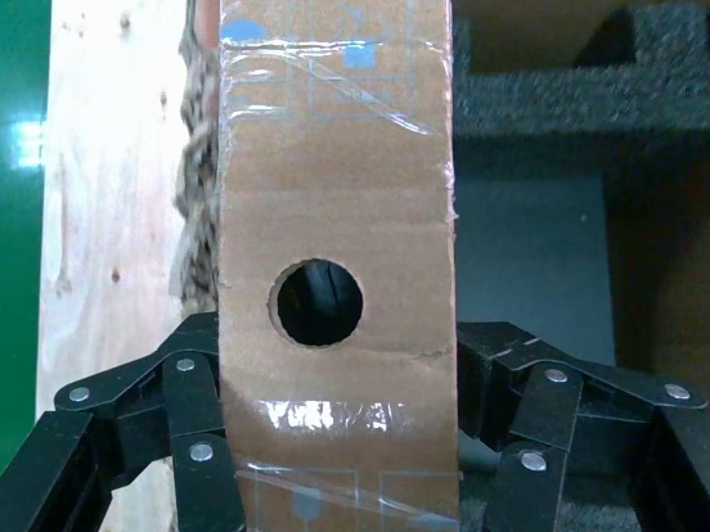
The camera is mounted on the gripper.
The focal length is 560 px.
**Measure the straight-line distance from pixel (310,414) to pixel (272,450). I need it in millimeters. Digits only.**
11

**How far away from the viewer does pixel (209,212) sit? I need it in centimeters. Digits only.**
19.2

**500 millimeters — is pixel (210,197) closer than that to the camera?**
yes

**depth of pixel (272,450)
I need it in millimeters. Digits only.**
118

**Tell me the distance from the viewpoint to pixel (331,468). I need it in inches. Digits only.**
4.7

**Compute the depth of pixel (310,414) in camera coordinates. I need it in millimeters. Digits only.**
119

